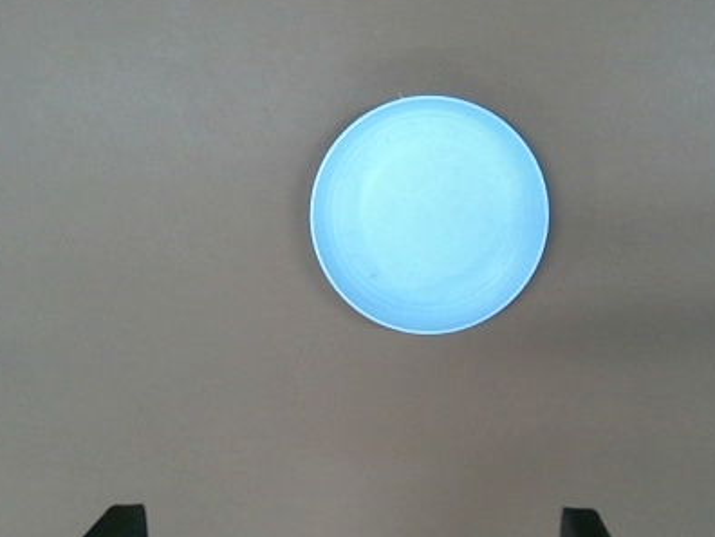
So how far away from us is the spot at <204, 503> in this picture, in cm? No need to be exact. 67
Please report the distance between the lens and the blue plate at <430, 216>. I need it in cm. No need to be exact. 60
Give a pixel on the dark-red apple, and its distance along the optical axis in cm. not in this picture
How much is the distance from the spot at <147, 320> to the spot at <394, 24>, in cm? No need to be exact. 34
